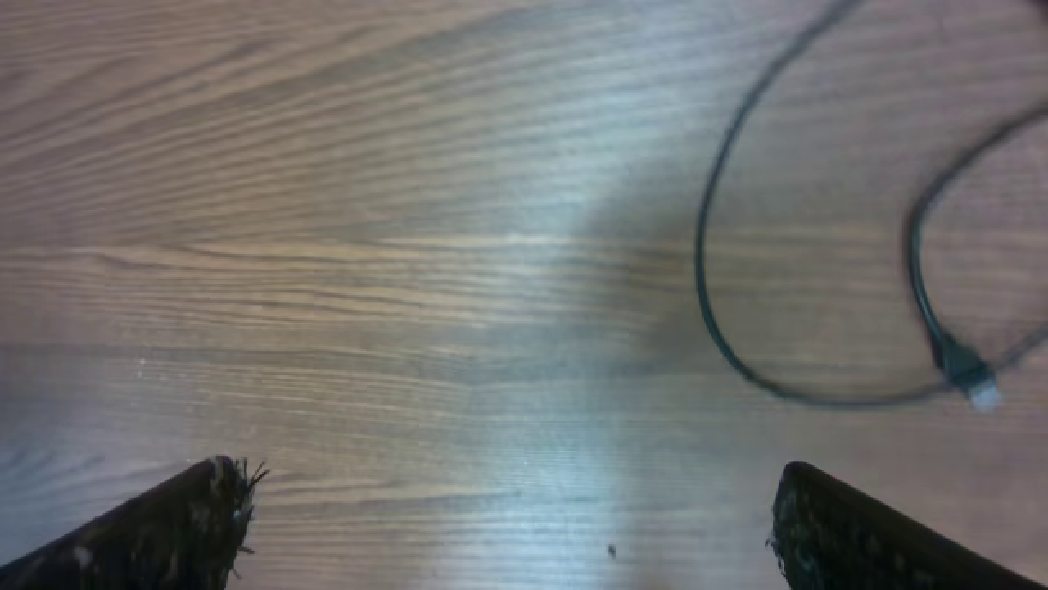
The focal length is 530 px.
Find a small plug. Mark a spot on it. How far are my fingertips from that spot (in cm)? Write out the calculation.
Where the fingertips would meet: at (518, 487), depth ≈ 9.5 cm
Small plug: at (966, 369), depth ≈ 26.3 cm
Forward = object depth − fingertip depth = 26.3 − 9.5 = 16.8 cm
Right of the fingertips ≈ 22.4 cm
Down from the fingertips ≈ 0.4 cm
Straight-line distance = √(forward² + right² + down²) = √(16.8² + 22.4² + 0.4²) = 28.0 cm
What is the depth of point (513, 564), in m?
0.353
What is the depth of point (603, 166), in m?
0.283
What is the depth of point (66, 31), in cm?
33.7
